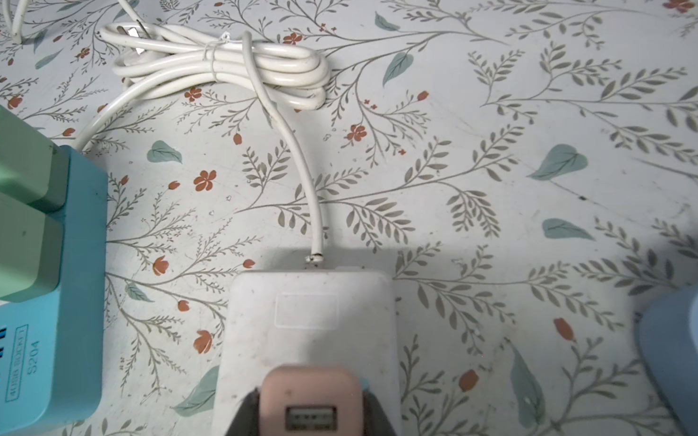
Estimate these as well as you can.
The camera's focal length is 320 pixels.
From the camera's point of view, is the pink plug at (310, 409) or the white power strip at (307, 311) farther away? white power strip
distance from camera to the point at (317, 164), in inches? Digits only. 8.2
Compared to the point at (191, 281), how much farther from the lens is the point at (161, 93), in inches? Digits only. 2.4
